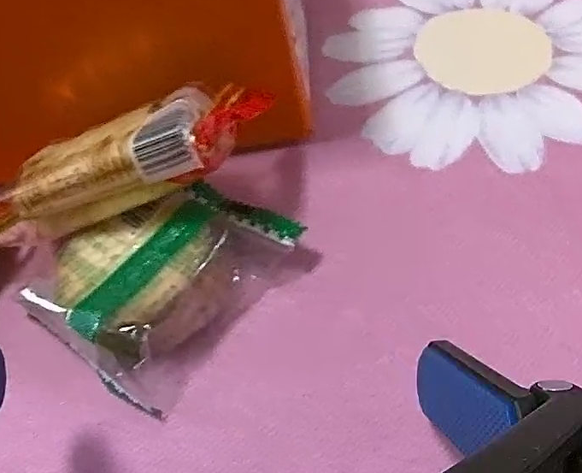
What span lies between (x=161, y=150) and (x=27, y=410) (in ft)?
0.29

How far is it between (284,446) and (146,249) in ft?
0.23

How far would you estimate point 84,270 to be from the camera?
0.606 feet

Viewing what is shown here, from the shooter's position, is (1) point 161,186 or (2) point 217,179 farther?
(2) point 217,179

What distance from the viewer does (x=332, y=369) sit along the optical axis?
173 millimetres

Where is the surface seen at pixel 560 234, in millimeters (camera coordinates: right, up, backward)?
(84, 0, -188)

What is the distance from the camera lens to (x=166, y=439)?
167 millimetres

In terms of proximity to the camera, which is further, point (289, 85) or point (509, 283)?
point (289, 85)

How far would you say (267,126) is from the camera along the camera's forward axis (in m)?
0.23

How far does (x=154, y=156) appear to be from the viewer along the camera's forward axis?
16.9cm

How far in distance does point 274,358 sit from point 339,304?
0.03 m

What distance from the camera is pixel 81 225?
19.2cm

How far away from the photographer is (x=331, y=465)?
156mm

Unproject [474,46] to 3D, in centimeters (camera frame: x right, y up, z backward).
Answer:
(7.9, 7.8, -25.4)

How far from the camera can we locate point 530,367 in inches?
6.40

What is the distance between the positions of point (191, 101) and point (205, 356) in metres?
0.07

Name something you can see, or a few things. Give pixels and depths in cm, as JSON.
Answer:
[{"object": "green-striped cracker pack", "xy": [153, 275], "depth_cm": 17.7}]

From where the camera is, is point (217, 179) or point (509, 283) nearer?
point (509, 283)
